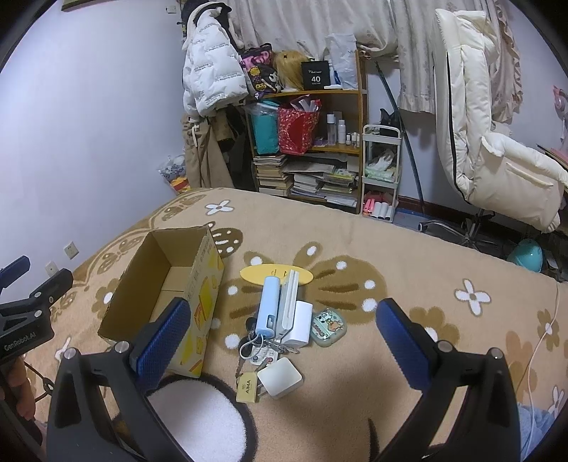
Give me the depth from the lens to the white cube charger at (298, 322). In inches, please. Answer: Depth: 11.5 in.
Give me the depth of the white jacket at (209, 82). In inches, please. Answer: Depth: 32.3 in.
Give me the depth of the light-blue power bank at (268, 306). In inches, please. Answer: Depth: 12.7 in.
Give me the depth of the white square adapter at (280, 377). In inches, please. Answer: Depth: 9.9 in.
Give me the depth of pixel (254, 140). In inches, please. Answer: Depth: 50.0 in.
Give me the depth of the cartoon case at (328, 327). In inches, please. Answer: Depth: 11.9 in.
